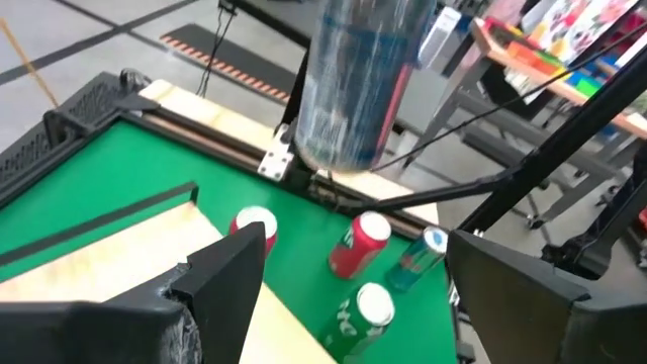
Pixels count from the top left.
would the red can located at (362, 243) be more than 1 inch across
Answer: yes
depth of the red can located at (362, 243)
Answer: 20.4 inches
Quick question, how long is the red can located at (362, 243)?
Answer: 5.1 inches
